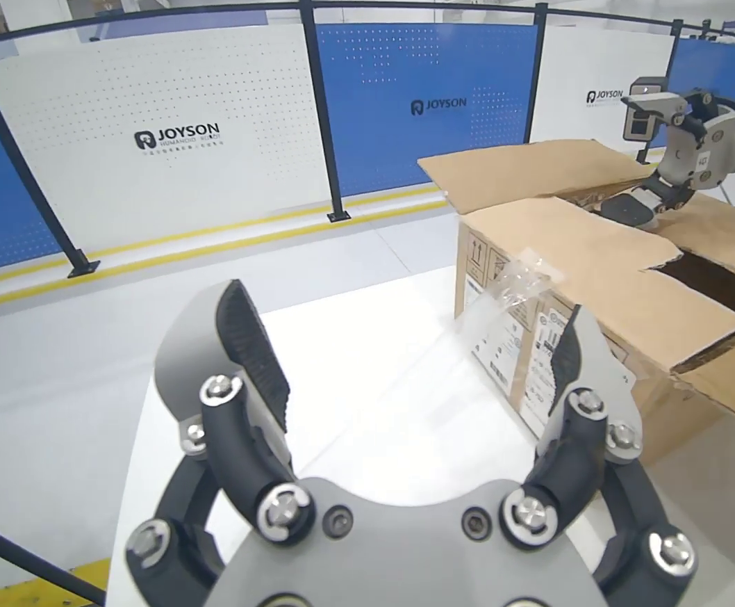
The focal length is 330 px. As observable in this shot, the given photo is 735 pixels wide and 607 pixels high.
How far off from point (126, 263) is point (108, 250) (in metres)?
0.19

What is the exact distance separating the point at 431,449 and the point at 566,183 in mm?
341

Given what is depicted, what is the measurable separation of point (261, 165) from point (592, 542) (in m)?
2.15

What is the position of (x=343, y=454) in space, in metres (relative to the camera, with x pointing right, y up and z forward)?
(-0.022, -0.144, 0.324)

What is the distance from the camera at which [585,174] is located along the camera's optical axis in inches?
15.26

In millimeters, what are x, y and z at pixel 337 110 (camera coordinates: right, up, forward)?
(-175, 1124, 1893)

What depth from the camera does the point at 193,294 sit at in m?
1.66

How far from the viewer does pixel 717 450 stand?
25.7 centimetres

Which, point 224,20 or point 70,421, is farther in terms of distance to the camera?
point 224,20

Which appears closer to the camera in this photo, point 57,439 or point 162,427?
point 162,427

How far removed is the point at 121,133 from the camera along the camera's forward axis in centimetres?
168.4

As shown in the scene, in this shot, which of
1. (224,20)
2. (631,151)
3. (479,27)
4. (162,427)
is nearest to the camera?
(162,427)

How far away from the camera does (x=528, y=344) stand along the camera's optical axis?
276mm

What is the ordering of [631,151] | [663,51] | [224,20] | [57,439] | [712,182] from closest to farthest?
1. [712,182]
2. [57,439]
3. [224,20]
4. [663,51]
5. [631,151]

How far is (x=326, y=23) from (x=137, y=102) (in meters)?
1.01

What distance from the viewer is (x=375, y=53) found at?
1773mm

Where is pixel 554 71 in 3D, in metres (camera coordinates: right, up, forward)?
(1.286, 1.617, 2.052)

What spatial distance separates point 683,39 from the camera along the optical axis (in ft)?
6.91

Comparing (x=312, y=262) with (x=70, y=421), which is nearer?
(x=70, y=421)

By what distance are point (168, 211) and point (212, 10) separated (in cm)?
104.0

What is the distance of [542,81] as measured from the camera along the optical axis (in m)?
2.08

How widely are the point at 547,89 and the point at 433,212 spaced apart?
48.11 inches

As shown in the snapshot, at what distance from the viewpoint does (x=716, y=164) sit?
0.831 ft
